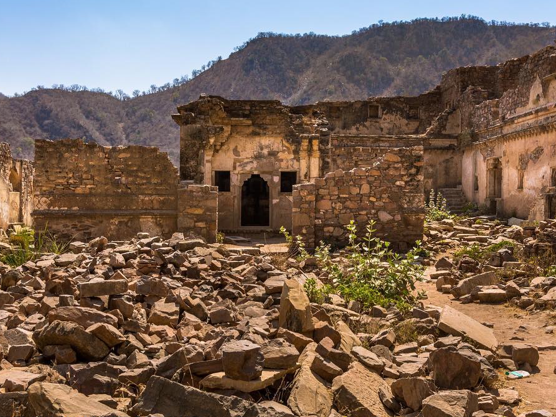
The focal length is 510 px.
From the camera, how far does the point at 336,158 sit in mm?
18700

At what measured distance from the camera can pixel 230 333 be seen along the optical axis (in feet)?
14.3

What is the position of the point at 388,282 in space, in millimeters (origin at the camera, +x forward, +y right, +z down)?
(7108, 1539, 1034)

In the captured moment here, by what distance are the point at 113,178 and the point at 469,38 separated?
6486 cm

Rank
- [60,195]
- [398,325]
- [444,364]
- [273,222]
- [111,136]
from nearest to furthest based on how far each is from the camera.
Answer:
[444,364] < [398,325] < [60,195] < [273,222] < [111,136]

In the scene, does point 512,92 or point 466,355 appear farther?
point 512,92

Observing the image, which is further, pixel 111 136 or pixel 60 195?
pixel 111 136

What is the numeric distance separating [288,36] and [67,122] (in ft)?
109

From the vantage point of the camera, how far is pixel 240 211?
15.2 metres

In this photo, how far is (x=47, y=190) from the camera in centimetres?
1169

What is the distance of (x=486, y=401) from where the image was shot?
3.71 meters

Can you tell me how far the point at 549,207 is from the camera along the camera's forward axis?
14543 millimetres

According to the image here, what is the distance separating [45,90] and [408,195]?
176 feet

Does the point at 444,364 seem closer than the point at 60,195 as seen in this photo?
Yes

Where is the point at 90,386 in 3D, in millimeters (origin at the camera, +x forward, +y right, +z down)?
(3514, -1305, 1238)

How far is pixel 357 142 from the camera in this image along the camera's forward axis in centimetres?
2162

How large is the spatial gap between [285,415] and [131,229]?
9.55m

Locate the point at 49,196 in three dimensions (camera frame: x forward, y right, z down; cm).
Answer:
(1170, -530, -27)

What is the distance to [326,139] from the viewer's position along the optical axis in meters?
14.8

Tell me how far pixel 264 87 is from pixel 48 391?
6167cm

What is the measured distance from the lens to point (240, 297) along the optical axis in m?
6.07

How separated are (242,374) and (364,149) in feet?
54.3

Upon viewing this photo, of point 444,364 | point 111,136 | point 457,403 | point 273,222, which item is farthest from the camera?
point 111,136
